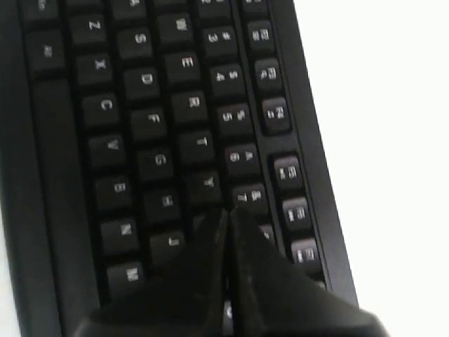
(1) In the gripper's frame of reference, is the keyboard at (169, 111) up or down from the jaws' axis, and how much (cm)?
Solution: Shift 3.8 cm up.
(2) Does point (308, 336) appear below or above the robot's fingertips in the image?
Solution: Point (308, 336) appears below the robot's fingertips in the image.
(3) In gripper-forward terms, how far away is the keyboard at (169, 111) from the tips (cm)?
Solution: About 5.1 cm along the axis.
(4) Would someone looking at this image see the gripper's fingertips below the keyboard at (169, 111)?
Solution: Yes.
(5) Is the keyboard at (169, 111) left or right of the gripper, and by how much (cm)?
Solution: Probably 2.5 cm left.
